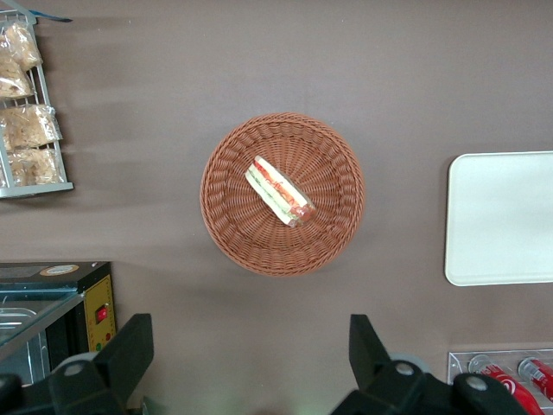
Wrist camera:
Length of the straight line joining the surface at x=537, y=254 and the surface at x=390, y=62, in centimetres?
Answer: 46.8 centimetres
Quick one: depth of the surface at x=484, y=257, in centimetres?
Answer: 64.6 centimetres
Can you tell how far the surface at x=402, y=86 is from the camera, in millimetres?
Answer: 596 millimetres
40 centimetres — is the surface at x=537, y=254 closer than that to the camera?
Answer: no
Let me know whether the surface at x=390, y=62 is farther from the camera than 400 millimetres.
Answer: yes
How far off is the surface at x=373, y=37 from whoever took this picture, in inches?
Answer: 23.0 inches
